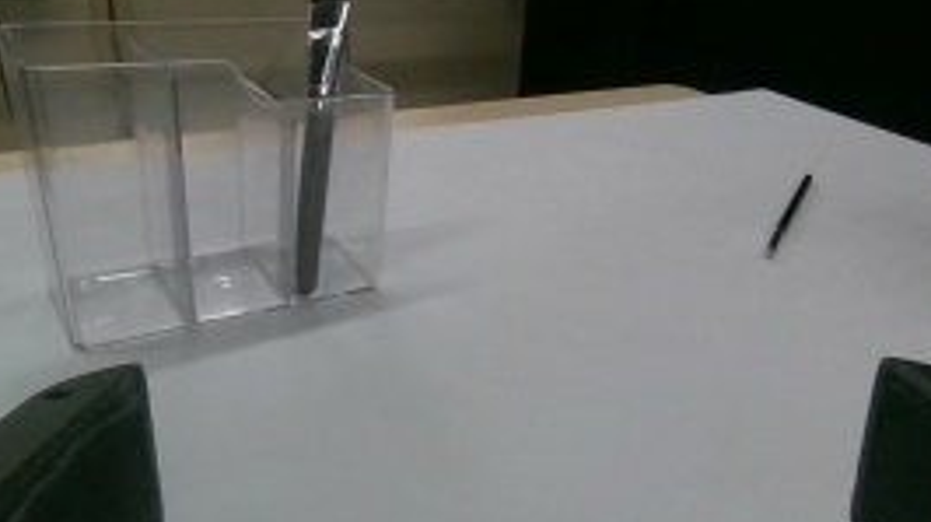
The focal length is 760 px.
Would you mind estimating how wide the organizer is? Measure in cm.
I'd estimate 12.6 cm.
